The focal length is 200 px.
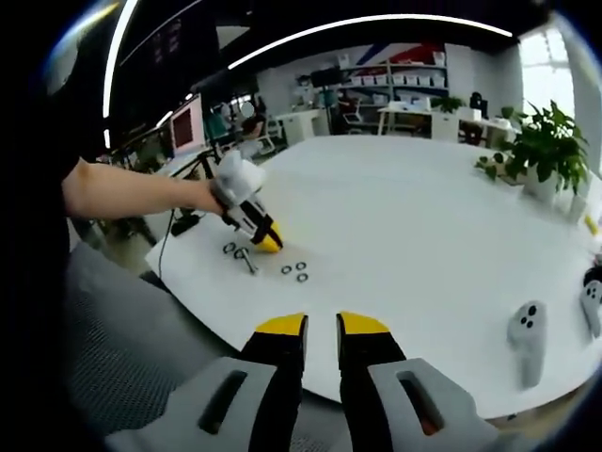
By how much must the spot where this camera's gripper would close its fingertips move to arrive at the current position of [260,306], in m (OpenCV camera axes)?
(-0.100, 0.076, 0.164)

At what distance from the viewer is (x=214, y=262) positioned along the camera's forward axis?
398 mm

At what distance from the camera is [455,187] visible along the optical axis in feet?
1.555

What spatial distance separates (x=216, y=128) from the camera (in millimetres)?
1692

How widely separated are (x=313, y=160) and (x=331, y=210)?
42.1 centimetres

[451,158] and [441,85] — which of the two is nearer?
[451,158]

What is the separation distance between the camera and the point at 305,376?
0.193 metres

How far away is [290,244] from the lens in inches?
15.96

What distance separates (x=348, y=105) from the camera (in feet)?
12.915

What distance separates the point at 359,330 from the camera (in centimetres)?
8.3

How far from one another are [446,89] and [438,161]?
15.376 feet

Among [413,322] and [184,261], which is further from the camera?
[184,261]

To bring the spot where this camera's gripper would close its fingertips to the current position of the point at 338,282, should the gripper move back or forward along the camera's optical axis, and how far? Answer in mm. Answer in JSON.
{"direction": "forward", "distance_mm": 181}

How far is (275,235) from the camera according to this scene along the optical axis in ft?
1.280

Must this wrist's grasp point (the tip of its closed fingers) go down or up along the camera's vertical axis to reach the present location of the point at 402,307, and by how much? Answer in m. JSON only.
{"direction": "down", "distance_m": 0.063}

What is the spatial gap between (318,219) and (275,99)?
6275mm

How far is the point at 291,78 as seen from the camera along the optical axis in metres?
4.687

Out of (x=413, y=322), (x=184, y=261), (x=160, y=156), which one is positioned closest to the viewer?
(x=413, y=322)

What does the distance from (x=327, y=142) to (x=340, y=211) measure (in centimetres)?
73.7

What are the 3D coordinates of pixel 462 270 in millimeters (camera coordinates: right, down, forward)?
(251, 79, 265)

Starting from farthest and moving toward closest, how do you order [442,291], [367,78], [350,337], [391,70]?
[367,78] > [391,70] > [442,291] > [350,337]

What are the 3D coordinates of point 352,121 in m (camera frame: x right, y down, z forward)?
(0.852, -2.384, 4.115)

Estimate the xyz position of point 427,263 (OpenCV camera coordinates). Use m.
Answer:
(0.192, 0.066, 0.298)

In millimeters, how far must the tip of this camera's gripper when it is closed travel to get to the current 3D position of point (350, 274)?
197

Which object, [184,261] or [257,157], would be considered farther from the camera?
[257,157]

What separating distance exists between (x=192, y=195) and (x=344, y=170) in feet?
1.690

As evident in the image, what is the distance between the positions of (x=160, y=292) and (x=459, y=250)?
0.613 metres
